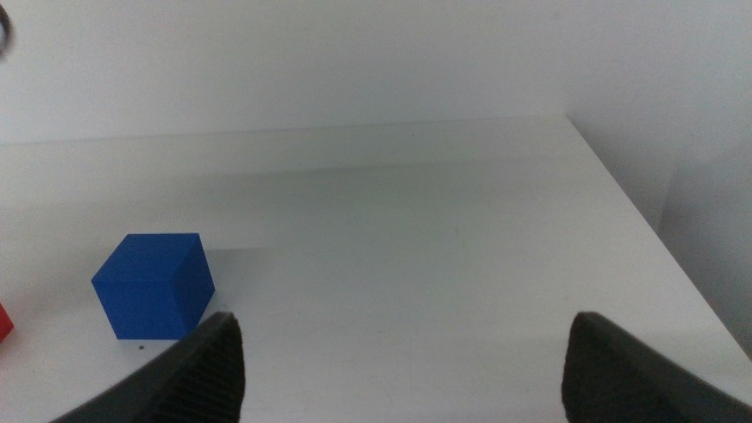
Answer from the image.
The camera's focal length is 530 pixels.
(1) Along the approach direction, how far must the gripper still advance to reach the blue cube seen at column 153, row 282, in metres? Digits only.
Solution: 0.179
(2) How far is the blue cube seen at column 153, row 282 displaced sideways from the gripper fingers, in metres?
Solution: 0.137 to the left
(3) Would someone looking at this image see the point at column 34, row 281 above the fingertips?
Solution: yes
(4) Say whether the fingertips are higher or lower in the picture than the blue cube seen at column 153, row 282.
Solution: lower
